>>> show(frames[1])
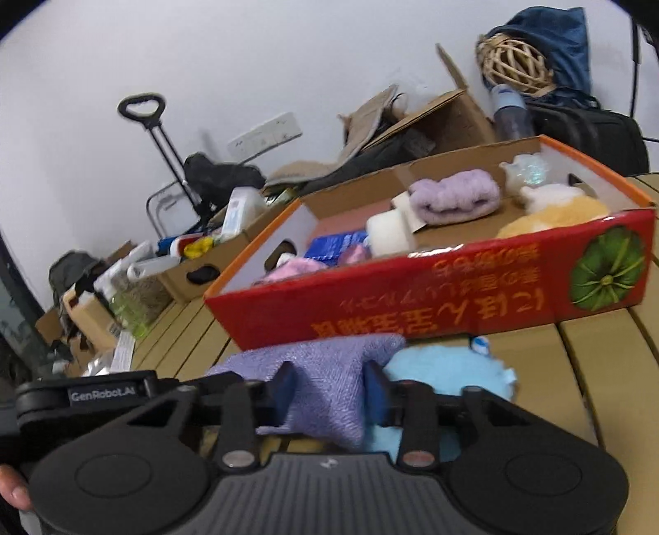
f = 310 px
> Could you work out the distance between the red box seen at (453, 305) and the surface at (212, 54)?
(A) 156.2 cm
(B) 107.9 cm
B
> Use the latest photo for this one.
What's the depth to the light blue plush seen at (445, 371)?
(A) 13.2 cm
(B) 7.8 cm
A
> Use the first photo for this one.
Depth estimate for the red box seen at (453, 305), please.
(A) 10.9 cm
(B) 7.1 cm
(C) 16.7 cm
C
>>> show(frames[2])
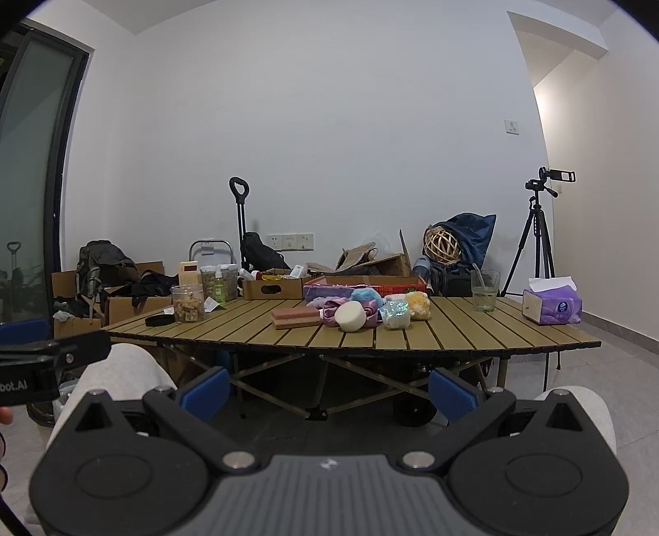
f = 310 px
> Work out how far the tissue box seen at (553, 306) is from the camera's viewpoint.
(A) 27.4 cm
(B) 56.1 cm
B
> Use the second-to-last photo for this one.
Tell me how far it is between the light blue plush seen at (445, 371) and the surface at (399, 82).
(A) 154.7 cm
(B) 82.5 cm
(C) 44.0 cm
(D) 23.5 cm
B
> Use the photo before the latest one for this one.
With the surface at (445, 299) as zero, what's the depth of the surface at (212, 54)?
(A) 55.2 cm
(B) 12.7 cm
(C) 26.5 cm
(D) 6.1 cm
A
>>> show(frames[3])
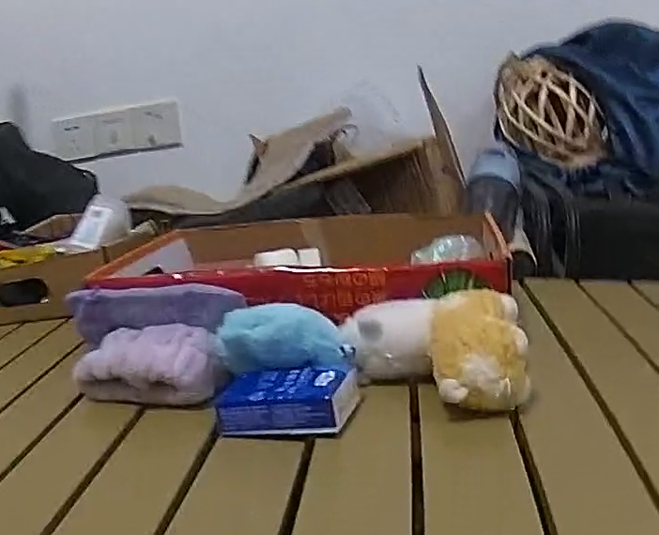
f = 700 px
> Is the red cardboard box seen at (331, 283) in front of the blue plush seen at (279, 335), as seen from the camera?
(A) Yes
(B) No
B
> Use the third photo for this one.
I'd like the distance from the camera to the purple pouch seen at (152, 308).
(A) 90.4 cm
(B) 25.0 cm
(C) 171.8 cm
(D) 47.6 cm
D
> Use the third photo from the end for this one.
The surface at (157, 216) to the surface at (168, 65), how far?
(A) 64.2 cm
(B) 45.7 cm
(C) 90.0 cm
A
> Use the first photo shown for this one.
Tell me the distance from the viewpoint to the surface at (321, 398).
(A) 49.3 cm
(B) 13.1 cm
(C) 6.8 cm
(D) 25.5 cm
B
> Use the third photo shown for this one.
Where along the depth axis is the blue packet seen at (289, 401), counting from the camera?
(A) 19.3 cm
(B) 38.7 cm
B
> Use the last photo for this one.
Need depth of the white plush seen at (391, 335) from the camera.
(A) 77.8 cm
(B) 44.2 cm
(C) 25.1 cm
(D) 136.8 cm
B
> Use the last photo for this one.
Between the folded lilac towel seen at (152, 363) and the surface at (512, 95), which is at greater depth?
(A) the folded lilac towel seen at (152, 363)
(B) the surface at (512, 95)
B
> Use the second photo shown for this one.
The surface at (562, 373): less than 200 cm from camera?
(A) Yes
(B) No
A
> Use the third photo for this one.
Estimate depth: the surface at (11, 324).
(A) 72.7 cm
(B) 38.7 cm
A
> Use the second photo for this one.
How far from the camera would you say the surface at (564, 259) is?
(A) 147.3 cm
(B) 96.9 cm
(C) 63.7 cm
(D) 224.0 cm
D
